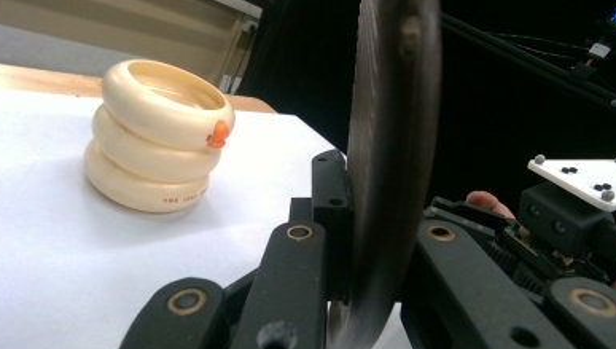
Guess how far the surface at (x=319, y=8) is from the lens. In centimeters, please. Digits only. 144.0
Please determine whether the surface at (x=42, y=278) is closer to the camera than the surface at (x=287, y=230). No
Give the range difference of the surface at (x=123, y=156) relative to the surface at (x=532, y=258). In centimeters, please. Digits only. 4.0
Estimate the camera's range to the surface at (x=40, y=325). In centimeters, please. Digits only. 18.5
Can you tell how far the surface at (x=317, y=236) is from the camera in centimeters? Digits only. 7.6
